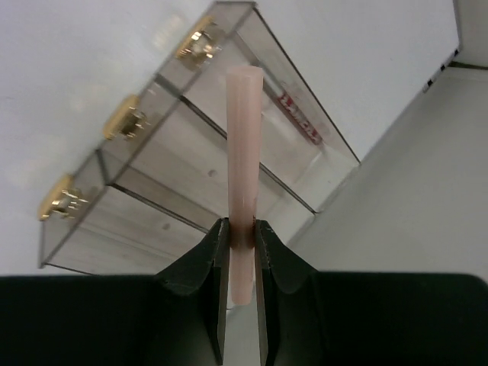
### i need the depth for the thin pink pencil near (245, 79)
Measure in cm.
10 cm

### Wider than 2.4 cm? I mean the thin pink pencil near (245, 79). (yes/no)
no

